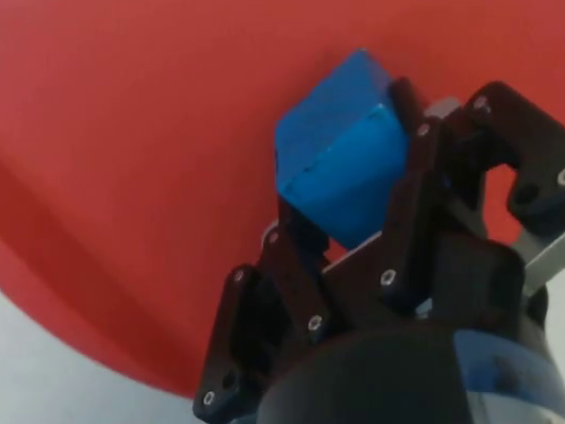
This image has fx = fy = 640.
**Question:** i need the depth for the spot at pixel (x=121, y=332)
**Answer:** 349 millimetres

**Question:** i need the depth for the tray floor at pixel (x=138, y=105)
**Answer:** 297 millimetres

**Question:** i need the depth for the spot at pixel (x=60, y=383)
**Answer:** 399 millimetres

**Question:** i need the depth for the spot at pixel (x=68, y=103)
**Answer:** 297 millimetres

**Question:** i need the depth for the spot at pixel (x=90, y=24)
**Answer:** 278 millimetres

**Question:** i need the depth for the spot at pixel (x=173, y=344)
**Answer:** 369 millimetres

